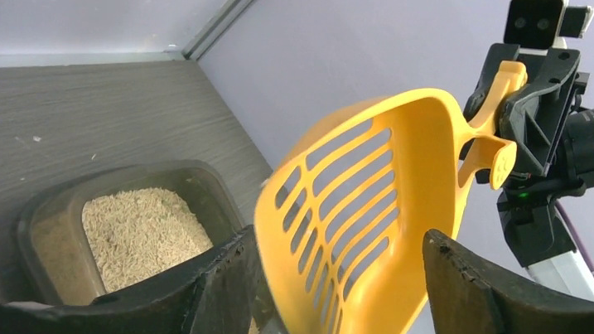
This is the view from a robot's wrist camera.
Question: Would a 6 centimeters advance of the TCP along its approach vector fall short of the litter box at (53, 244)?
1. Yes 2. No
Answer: 1

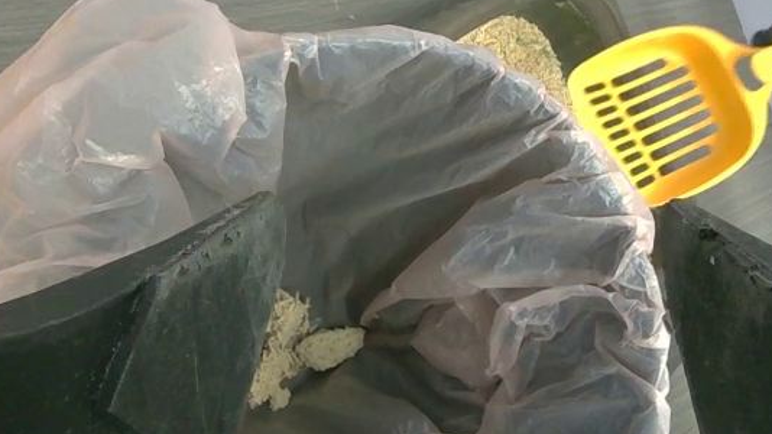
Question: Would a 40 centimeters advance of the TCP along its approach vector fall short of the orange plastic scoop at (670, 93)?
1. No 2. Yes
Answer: 1

